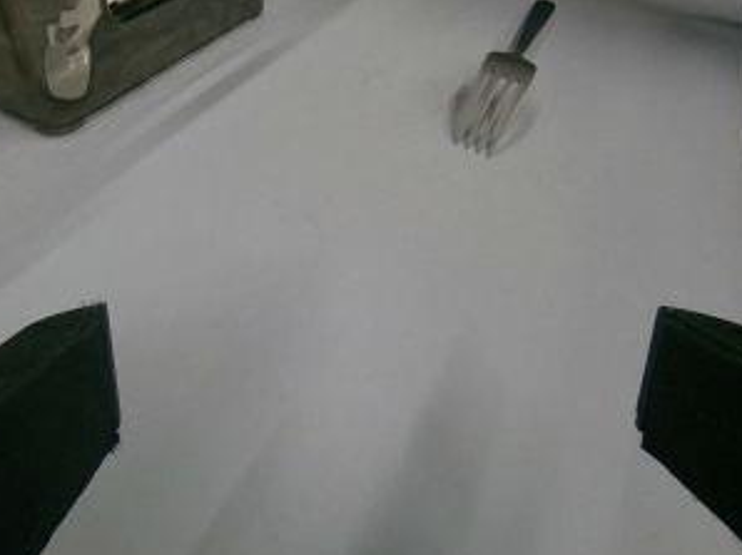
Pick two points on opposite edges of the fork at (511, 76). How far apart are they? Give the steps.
True span ~ 2.4 cm
Edges: (483, 62), (530, 86)
Span in the image = sqrt((530 - 483)**2 + (86 - 62)**2) = 53 px
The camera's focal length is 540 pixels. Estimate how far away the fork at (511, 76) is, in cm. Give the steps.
Distance from the camera = focal length * true span / span in the image = 540 * 2.4 / 53 = 24.5 cm
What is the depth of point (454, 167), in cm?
23.0
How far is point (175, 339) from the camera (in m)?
0.159
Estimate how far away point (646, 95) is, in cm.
29.4
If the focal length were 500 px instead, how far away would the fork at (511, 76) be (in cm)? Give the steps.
Distance from the camera = focal length * true span / span in the image = 500 * 2.4 / 53 = 22.6 cm
